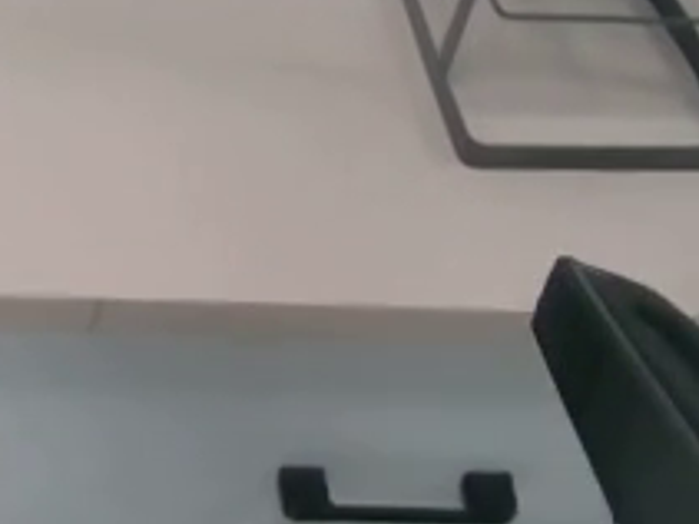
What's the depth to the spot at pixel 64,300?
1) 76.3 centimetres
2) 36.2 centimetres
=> 2)
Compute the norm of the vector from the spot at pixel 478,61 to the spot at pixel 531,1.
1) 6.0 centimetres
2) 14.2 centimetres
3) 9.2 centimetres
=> 1)
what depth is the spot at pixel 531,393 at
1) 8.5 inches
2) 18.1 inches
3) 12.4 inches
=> 2)
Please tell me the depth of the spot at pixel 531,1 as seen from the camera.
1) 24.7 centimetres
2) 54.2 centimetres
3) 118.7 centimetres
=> 2)
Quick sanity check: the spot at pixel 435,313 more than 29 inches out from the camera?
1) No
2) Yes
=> 1)
